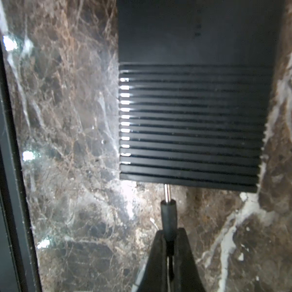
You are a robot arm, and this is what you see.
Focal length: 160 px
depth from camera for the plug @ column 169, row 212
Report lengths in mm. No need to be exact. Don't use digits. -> seventy-five millimetres
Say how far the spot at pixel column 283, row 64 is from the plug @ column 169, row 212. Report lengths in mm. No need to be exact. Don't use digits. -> ninety-two millimetres
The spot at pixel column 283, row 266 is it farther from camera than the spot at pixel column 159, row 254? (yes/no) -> yes
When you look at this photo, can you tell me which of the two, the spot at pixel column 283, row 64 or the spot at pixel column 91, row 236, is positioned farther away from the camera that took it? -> the spot at pixel column 91, row 236
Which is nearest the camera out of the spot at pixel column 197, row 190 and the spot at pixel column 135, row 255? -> the spot at pixel column 197, row 190
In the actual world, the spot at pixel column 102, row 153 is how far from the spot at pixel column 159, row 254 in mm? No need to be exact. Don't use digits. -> sixty-eight millimetres
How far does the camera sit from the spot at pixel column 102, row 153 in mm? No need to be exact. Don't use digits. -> one hundred sixteen millimetres
